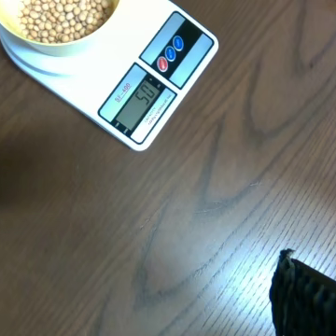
From the lens, the display at 141,96 is about 310 mm away.
In this image, the depth of the surface at 109,65 is roughly 305 mm.
From the display at 141,96 to the surface at 121,88 it is 22 mm.
The surface at 148,159 lies at roughly 323 mm from the camera.
The surface at 269,89 is at a depth of 353 mm.
The camera is separated from the surface at 122,189 by 314 mm.
From the viewpoint of this photo, the surface at 225,220 is 327 mm away.
